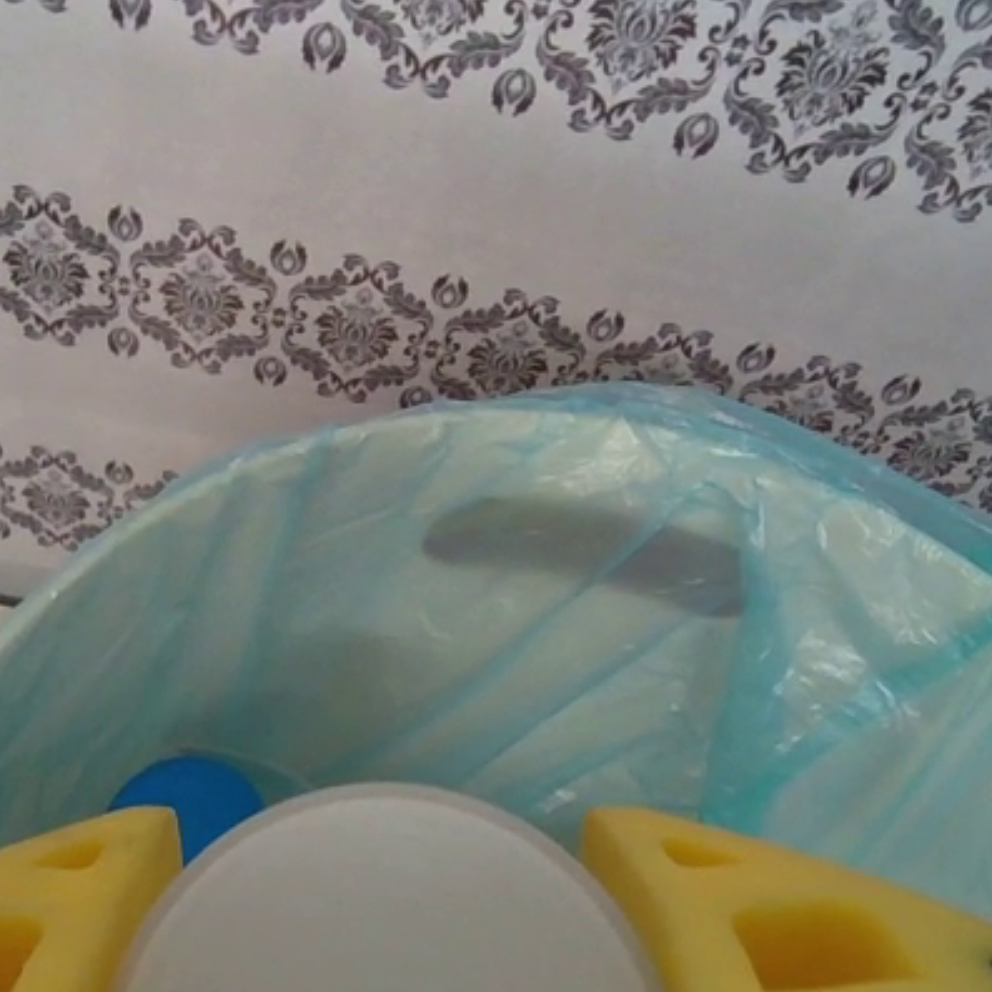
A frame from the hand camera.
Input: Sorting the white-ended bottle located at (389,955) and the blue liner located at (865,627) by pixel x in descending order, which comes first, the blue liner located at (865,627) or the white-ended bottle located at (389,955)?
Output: The blue liner
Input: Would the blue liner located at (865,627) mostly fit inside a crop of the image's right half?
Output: Yes
